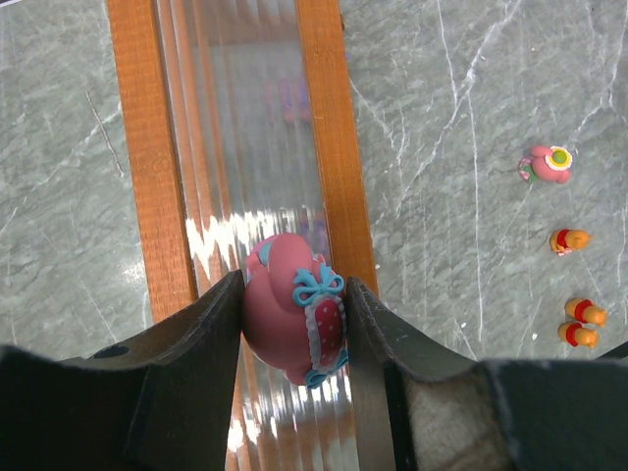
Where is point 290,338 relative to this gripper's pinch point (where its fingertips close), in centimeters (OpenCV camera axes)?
(-0.2, 1.6, -1.8)

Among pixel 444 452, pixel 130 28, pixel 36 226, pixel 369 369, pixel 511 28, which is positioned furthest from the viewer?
pixel 511 28

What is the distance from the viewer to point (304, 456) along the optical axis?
0.624 ft

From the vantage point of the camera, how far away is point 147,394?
0.056 metres

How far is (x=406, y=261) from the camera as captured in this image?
49.5cm

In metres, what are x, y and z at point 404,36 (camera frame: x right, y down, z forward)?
(0.119, -0.261, 0.495)

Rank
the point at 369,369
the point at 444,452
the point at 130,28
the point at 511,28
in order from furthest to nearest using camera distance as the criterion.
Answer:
the point at 511,28, the point at 130,28, the point at 369,369, the point at 444,452

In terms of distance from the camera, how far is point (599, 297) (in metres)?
0.538

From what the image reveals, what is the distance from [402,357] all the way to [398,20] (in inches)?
20.79

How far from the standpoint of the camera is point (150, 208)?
0.561 ft

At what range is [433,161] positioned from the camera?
50.1 centimetres

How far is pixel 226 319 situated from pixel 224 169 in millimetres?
102

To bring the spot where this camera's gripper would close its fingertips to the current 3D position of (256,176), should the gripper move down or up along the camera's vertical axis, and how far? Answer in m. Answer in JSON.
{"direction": "up", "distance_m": 0.048}

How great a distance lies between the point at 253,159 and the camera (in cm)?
18.6

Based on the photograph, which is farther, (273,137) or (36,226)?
(36,226)

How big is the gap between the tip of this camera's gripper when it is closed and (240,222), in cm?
5.2

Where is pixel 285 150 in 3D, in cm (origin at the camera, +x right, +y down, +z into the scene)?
(-1.4, -4.3, 18.8)

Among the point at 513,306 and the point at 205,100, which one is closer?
the point at 205,100

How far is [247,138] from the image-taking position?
0.185 metres

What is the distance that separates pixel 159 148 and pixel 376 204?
0.352m

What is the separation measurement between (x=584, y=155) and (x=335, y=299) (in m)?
0.564

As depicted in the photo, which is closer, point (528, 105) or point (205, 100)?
point (205, 100)

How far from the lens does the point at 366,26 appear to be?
0.487 meters

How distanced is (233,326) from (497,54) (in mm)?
561

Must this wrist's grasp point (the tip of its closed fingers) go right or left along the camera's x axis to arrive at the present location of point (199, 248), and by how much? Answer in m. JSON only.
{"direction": "left", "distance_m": 0.046}

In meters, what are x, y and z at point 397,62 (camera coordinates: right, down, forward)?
(0.110, -0.227, 0.493)
